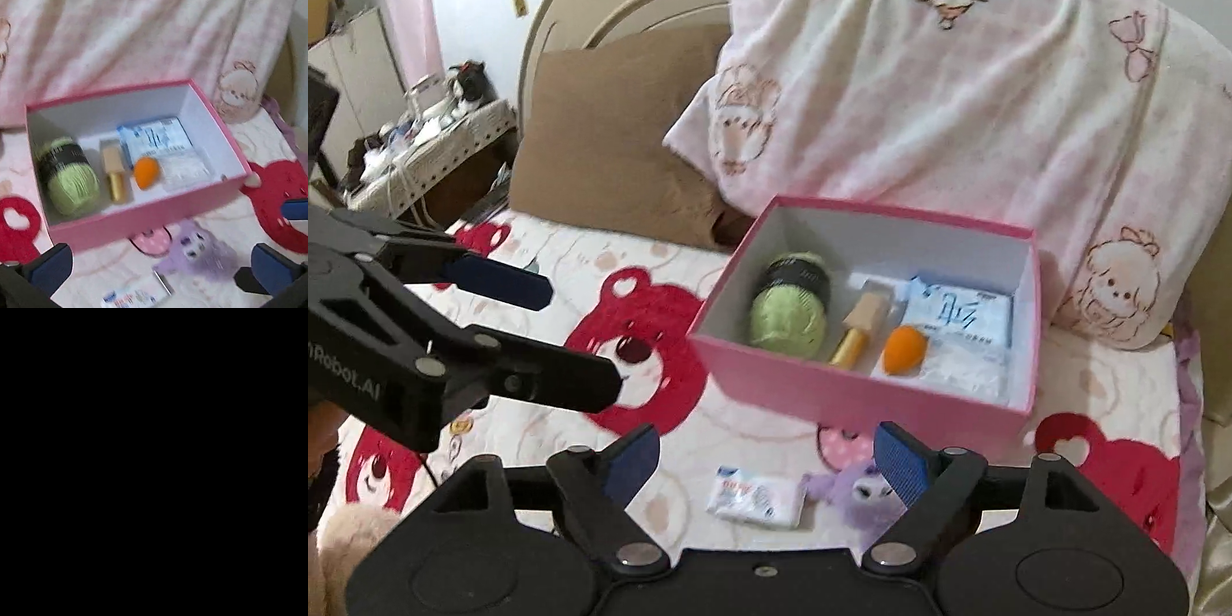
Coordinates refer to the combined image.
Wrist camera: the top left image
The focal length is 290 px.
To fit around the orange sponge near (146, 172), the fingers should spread 4 cm.
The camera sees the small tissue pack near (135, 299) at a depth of 37 cm.
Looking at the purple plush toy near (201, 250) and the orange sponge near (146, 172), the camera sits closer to the purple plush toy.
